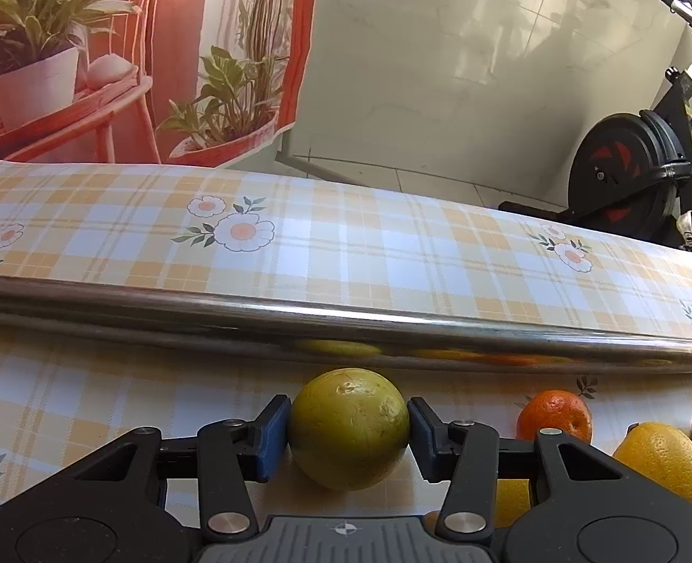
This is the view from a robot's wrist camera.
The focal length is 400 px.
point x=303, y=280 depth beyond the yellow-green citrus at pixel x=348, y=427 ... 0.108 metres.
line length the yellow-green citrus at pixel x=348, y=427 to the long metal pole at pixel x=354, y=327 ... 0.063 metres.
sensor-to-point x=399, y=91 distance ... 1.136 metres.
